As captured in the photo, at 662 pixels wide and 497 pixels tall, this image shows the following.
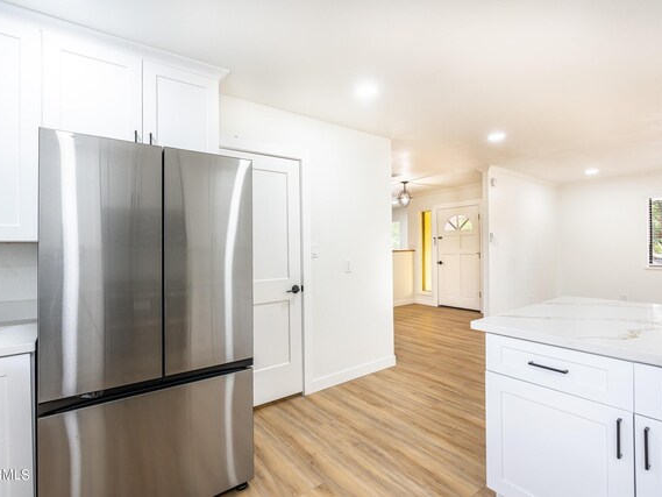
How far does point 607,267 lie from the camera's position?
598 cm

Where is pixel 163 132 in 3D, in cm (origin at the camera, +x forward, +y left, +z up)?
(188, 96, 66)

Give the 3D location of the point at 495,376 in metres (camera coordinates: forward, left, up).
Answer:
(1.57, -0.75, -0.59)

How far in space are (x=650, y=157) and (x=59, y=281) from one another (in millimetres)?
6437

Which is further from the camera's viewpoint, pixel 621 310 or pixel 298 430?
pixel 298 430

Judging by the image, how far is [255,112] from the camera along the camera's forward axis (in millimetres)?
2627

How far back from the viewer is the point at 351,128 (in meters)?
3.22

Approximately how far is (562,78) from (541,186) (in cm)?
424

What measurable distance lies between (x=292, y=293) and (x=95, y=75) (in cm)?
190

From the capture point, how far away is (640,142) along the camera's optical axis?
3949 millimetres

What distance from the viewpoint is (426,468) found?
191cm

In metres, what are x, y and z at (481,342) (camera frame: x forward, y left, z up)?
(4.33, -1.90, -1.20)

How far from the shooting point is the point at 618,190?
586 cm

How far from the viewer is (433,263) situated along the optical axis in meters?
7.03

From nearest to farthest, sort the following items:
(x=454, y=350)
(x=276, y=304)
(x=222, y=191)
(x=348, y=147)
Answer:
(x=222, y=191)
(x=276, y=304)
(x=348, y=147)
(x=454, y=350)

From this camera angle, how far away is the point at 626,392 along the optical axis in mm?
1234

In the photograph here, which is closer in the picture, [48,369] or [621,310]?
[48,369]

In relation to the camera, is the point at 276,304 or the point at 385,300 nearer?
the point at 276,304

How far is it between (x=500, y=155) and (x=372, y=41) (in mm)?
3153

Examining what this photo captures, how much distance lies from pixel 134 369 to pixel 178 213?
70 cm

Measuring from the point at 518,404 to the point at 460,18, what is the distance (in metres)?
1.86

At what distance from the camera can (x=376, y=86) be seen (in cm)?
241

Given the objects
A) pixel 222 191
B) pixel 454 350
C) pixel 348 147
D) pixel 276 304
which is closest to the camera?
pixel 222 191
